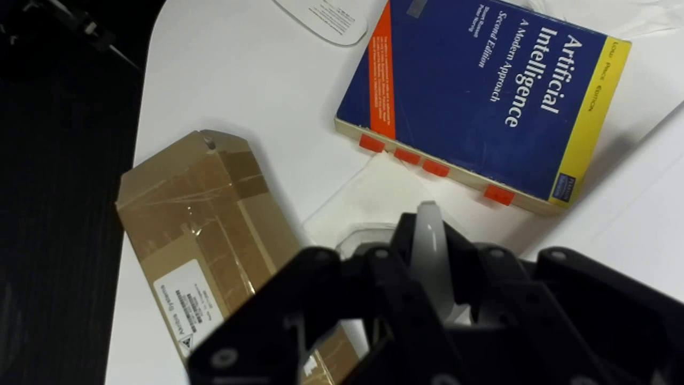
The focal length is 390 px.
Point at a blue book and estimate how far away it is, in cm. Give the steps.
Pixel: (478, 97)
Endpoints: (365, 50), (598, 134)
Size in pixels = sqrt((598 - 365)**2 + (134 - 50)**2) = 248 px
Actual size ~ 23.8 cm
Distance from the camera = focal length * actual size / size in pixels = 390 * 23.8 / 248 = 37.4 cm
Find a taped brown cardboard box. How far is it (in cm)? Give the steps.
Pixel: (207, 228)
Endpoints: (143, 270), (275, 203)
Size in pixels = sqrt((275 - 143)**2 + (270 - 203)**2) = 148 px
Actual size ~ 13.8 cm
Distance from the camera = focal length * actual size / size in pixels = 390 * 13.8 / 148 = 36.4 cm
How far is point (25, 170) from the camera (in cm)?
128.9
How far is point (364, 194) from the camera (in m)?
0.42
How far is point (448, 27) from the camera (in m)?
0.40
